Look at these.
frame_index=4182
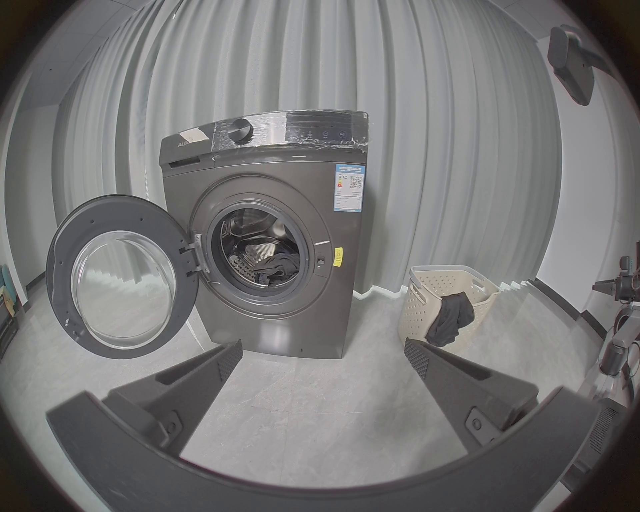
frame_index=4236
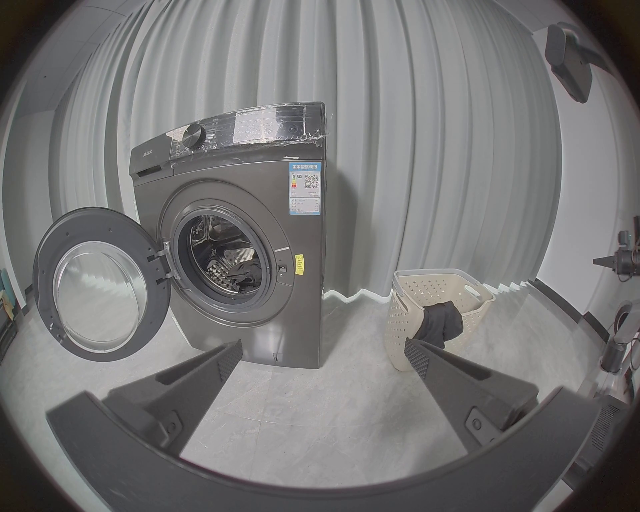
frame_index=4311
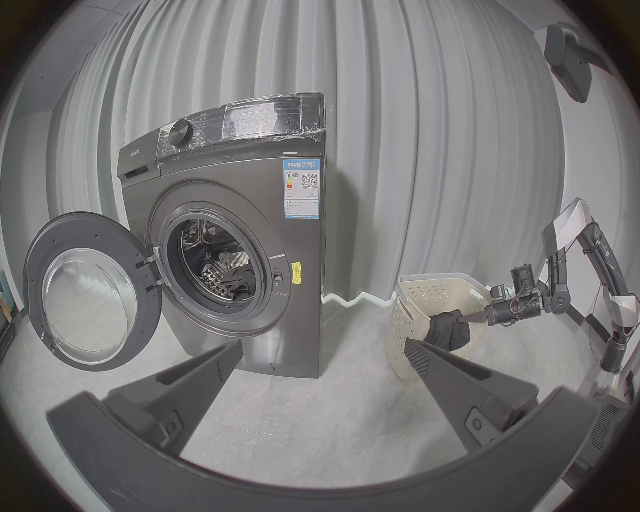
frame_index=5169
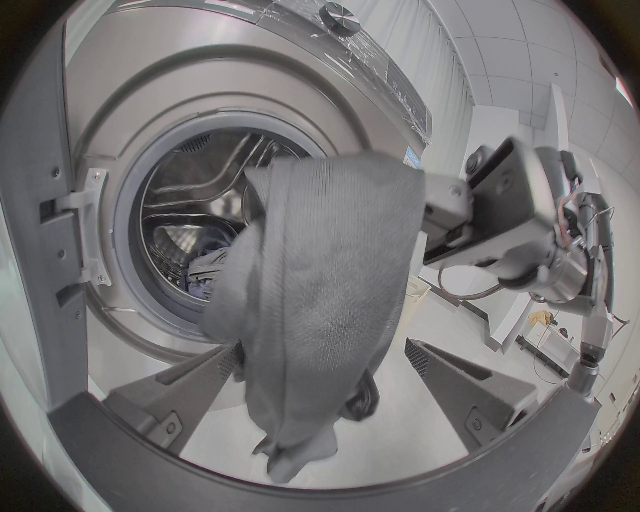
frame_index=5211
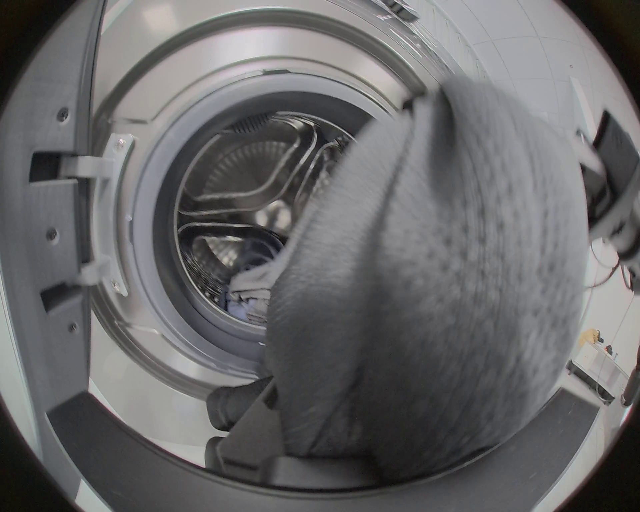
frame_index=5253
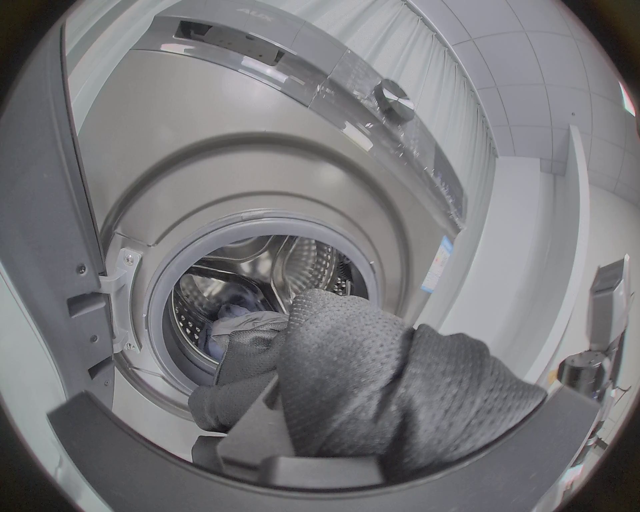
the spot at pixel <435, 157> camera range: 22 centimetres.
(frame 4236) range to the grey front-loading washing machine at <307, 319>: 50 centimetres.
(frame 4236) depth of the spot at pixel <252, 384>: 55 centimetres.
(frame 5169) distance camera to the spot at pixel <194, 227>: 40 centimetres.
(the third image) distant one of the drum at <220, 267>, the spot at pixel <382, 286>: The spot at pixel <382, 286>.
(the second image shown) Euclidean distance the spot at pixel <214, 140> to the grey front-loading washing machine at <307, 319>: 52 centimetres.
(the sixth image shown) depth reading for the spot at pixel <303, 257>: 52 centimetres.
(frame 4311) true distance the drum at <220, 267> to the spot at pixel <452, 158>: 133 centimetres.
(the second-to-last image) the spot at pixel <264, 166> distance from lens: 36 centimetres.
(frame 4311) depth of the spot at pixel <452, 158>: 73 centimetres.
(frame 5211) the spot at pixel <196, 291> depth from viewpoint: 19 centimetres.
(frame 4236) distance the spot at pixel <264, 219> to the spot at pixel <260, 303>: 25 centimetres.
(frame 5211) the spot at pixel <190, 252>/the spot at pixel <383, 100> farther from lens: The spot at pixel <190, 252>.
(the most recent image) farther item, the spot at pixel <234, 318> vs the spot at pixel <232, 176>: The spot at pixel <234, 318>.
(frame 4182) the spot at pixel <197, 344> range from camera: 67 centimetres.
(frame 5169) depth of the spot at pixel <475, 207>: 7 centimetres.
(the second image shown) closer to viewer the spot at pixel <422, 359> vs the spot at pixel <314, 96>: The spot at pixel <422, 359>.
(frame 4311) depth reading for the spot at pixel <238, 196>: 32 centimetres.
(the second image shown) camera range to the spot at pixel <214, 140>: 30 centimetres.
